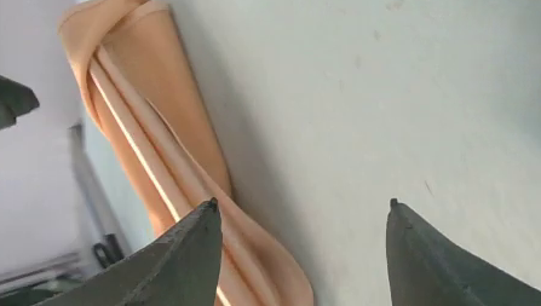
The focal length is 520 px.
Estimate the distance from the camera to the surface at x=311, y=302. It's about 0.268 metres away.
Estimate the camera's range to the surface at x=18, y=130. I'd say 0.765 metres.
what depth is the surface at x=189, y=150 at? Looks like 0.329 metres.
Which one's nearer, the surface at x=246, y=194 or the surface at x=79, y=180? Should be the surface at x=246, y=194.
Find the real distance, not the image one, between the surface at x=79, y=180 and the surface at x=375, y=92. Somewhere around 0.697 metres.
